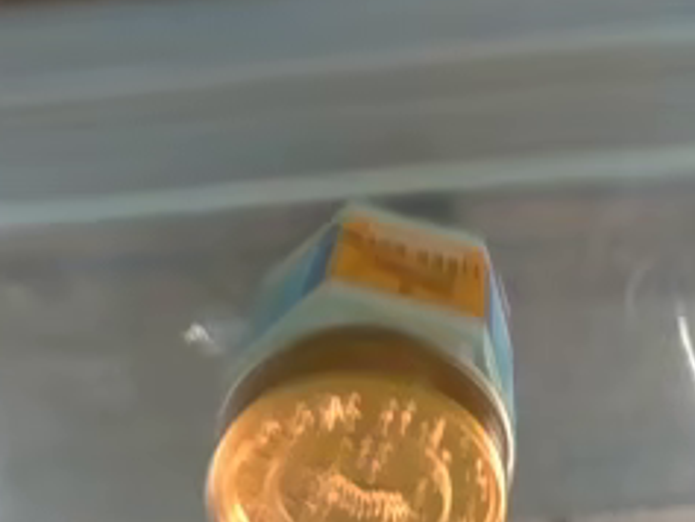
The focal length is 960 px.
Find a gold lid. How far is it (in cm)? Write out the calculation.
Location: (359, 488)
Endpoints: (209, 483), (505, 483)
Span in the image = 505 - 209 = 296 px
Actual span ≈ 3.8 cm
Depth = focal length * actual span / span in the image = 960 * 3.8 / 296 = 12.3 cm
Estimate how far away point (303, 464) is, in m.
0.121
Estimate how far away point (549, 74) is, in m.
0.156
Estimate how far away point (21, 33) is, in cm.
15.2
